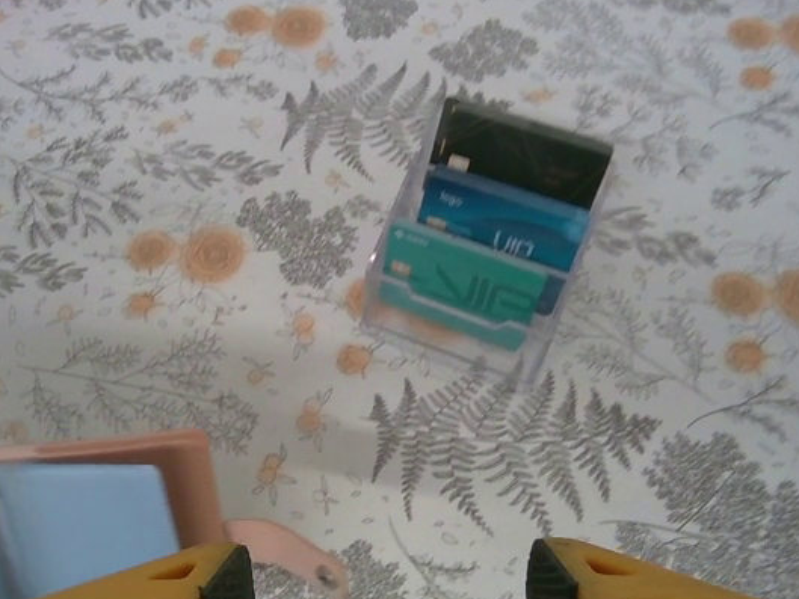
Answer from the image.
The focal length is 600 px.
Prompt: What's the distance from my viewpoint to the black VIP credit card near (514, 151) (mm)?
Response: 312 mm

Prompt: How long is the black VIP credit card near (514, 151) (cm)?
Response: 9.1 cm

